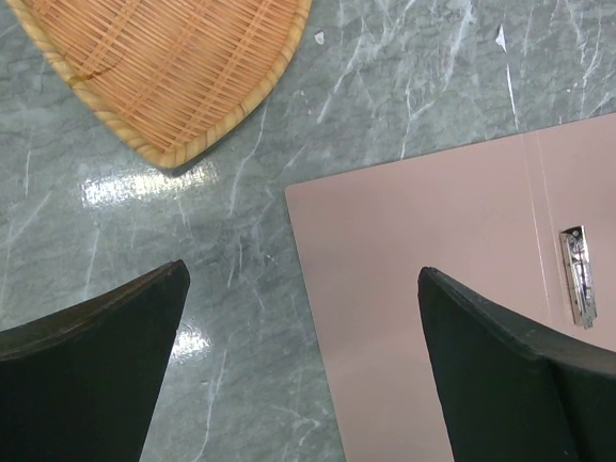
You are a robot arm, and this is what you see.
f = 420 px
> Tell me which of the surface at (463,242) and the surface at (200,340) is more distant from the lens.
surface at (463,242)
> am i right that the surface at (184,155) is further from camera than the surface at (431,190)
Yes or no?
No.
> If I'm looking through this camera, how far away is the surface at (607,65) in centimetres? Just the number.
41.4
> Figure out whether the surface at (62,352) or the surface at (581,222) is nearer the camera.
surface at (62,352)
